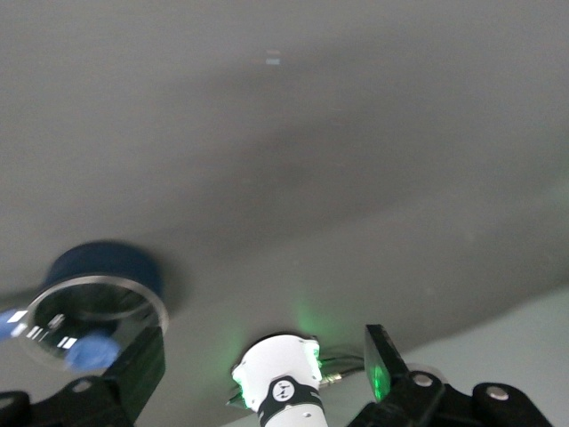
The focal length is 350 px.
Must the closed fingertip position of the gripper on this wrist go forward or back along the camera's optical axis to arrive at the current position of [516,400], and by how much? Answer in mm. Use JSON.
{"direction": "back", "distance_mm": 72}

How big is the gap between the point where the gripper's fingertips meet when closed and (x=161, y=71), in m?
0.358

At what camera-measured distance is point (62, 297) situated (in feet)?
1.424

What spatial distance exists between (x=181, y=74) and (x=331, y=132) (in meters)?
0.215

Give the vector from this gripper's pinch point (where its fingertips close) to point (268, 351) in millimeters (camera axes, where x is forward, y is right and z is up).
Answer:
(510, -27, -201)

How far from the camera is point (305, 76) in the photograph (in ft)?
1.464

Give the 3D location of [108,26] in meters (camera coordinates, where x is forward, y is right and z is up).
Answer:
(0.363, -0.190, 0.203)

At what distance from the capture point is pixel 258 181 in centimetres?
50.8

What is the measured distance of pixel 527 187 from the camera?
26.46 inches

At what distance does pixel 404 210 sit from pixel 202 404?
59.7cm

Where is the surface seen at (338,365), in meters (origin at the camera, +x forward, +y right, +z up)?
(0.816, 0.121, -0.351)

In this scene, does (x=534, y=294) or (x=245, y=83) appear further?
(x=534, y=294)

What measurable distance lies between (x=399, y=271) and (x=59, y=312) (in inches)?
22.97

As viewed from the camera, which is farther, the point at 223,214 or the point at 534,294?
the point at 534,294

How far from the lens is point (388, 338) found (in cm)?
13.4

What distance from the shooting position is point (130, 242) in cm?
50.3

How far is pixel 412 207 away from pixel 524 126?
9.20 inches

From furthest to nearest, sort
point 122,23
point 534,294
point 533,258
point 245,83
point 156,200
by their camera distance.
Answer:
1. point 534,294
2. point 533,258
3. point 156,200
4. point 245,83
5. point 122,23

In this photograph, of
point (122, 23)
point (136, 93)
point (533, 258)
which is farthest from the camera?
point (533, 258)

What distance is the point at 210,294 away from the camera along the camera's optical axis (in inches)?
23.46

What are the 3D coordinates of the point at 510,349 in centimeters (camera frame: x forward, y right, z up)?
(84.6, 55.4, -32.6)

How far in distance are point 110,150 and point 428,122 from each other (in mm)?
459

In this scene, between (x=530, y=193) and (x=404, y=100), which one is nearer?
(x=404, y=100)

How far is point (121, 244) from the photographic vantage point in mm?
500

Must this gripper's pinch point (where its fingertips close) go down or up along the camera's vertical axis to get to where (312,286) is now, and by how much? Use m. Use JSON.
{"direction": "down", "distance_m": 0.067}

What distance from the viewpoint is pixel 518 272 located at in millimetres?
819

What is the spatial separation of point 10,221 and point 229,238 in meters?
0.288
